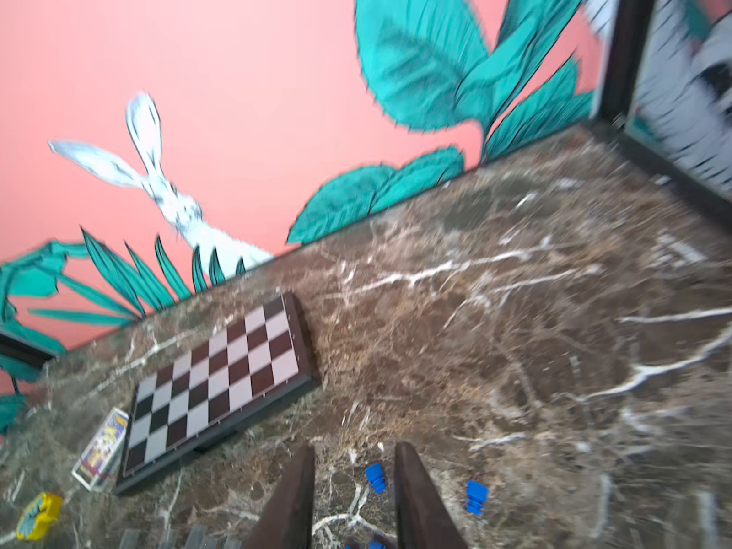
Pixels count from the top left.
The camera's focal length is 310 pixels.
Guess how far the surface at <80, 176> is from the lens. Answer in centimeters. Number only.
43.9
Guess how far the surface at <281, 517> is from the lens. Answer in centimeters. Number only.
6.3
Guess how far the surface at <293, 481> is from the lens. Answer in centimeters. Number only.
7.3
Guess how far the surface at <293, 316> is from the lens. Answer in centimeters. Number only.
41.1
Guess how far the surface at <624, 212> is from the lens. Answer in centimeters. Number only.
36.3
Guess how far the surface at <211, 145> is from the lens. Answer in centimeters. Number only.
44.4
